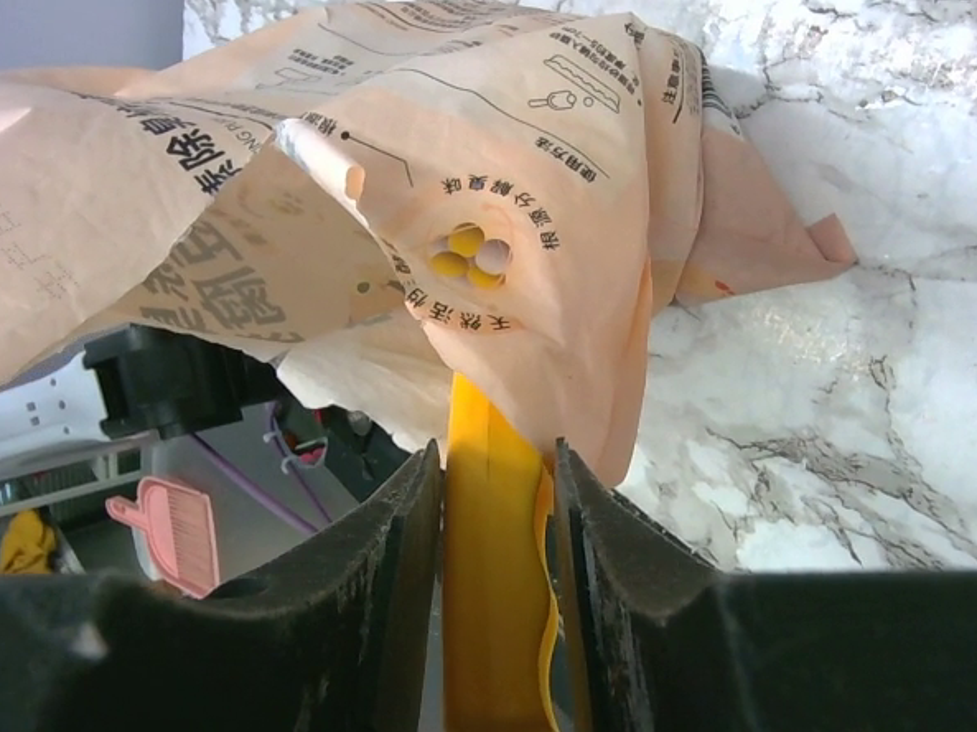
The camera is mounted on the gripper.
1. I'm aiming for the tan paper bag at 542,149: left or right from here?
Right.
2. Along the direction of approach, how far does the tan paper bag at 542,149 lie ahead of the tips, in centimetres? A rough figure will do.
7 cm.
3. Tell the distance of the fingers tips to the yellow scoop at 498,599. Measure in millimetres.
30 mm.
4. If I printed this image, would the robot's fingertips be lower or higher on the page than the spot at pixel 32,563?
Higher.
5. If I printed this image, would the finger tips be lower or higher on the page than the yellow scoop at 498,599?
Higher.
